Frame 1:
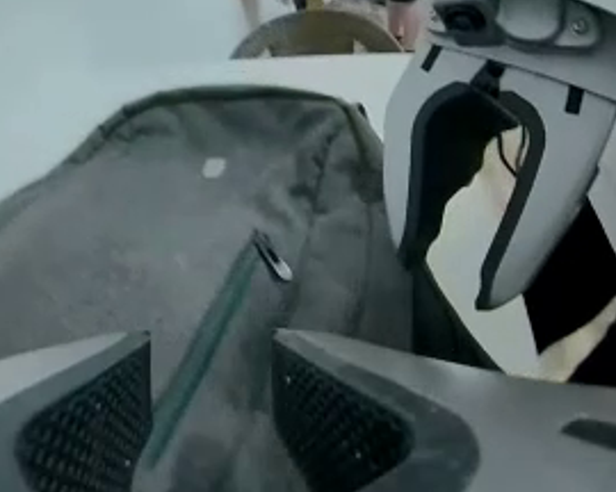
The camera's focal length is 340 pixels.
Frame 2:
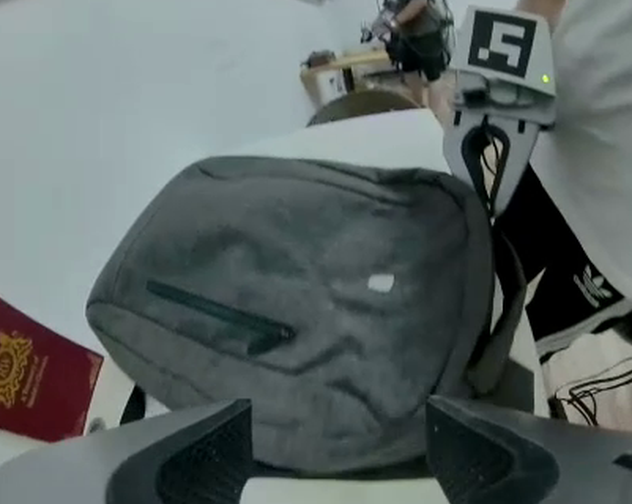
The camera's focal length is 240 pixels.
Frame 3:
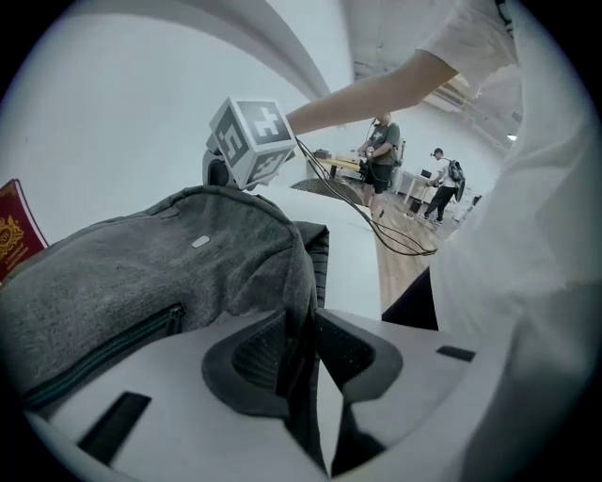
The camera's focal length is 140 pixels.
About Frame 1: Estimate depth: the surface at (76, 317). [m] 0.170
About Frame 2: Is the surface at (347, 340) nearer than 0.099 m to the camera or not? Nope.
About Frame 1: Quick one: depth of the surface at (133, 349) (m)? 0.101
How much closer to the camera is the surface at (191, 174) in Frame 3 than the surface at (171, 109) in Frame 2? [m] 0.121
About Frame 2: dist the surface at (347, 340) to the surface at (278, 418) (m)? 0.084
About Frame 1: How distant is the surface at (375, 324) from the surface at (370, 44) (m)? 1.051
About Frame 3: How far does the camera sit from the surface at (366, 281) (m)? 0.185
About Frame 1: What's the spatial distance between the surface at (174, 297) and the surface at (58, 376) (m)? 0.122
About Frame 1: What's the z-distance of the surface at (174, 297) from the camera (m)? 0.195
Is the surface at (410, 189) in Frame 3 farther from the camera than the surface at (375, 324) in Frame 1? Yep.
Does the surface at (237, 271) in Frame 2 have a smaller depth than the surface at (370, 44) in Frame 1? Yep.
